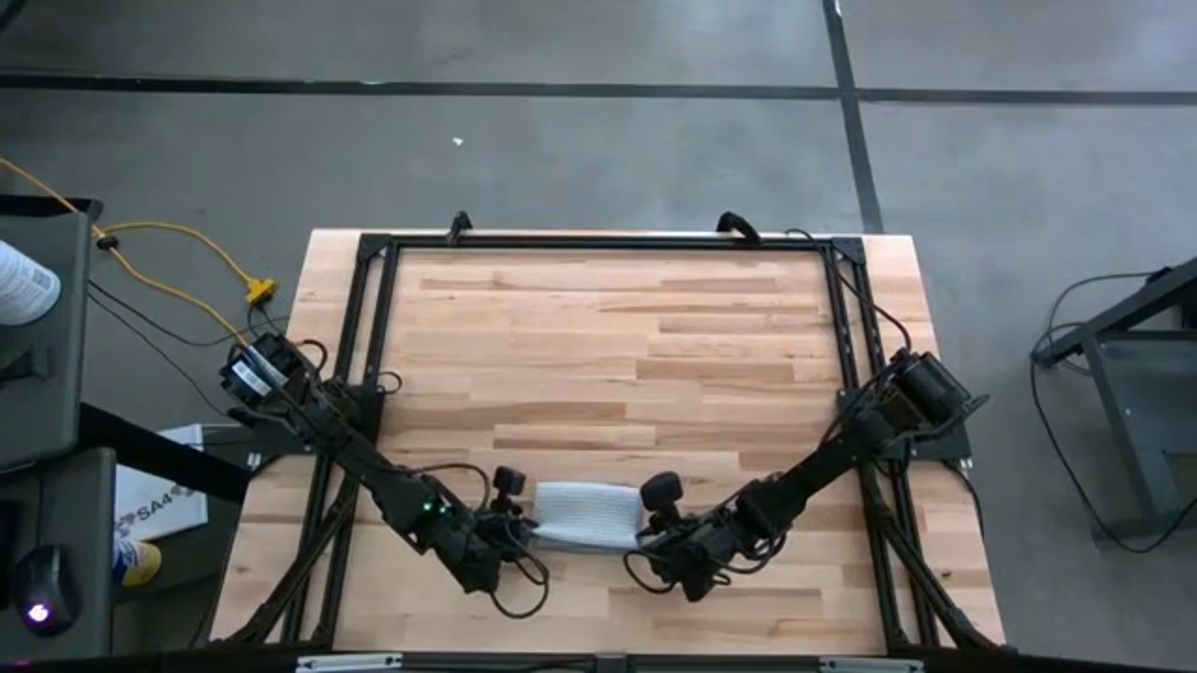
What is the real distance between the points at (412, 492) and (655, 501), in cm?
34.4
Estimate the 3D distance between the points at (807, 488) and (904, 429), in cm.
26.4
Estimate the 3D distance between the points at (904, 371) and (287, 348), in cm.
71.2
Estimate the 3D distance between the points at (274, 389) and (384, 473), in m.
0.161
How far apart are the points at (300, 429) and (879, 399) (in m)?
0.649
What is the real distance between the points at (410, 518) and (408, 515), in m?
0.006
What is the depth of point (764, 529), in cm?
76.2
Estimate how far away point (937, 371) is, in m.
0.673
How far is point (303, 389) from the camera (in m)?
0.771
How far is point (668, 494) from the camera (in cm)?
88.8
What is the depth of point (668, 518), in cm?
89.8
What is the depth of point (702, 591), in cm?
87.2
